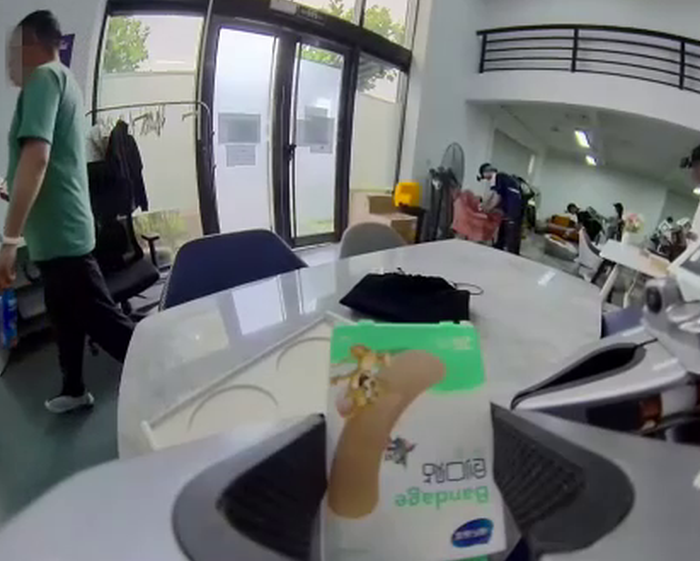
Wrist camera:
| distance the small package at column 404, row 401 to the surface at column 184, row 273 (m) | 0.67 |
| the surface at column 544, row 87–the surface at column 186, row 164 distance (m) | 3.99 |
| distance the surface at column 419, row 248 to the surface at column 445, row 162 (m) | 2.41 |
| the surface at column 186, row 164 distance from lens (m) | 2.01 |
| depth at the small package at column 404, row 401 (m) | 0.11 |
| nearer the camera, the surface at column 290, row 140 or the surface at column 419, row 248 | surface at column 419, row 248 |
